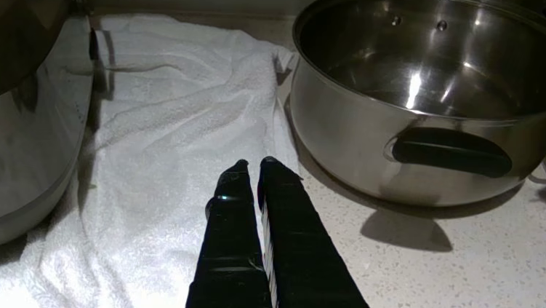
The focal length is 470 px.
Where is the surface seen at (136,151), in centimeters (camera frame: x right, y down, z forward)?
(-12.0, -0.2, 40.3)

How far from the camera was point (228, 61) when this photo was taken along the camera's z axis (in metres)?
0.511

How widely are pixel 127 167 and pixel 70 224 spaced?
2.94 inches

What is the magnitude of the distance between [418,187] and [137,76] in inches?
11.98

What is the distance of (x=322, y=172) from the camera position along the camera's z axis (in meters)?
0.401

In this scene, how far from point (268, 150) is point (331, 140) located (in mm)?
74

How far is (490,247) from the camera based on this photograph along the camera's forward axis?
34.8 centimetres

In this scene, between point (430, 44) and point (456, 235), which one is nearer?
point (456, 235)

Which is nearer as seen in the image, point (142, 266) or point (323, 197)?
point (142, 266)

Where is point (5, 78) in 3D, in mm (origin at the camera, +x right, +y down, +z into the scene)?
(-148, -42, 248)

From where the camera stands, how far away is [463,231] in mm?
359

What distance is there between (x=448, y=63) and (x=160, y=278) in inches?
13.36

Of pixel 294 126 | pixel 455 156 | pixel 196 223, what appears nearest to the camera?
pixel 455 156

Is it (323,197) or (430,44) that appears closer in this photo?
(323,197)

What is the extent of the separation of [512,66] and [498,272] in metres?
0.197

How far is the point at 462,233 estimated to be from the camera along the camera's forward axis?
357 mm

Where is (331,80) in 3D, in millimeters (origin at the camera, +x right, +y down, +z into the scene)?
(39, -50, 334)

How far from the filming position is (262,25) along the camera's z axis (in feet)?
1.950

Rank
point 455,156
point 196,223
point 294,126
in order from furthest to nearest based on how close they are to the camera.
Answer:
1. point 294,126
2. point 196,223
3. point 455,156

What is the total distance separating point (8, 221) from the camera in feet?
0.939

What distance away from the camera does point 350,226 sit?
35.8 cm

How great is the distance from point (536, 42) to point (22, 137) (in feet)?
1.332

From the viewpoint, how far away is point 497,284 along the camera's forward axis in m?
0.324
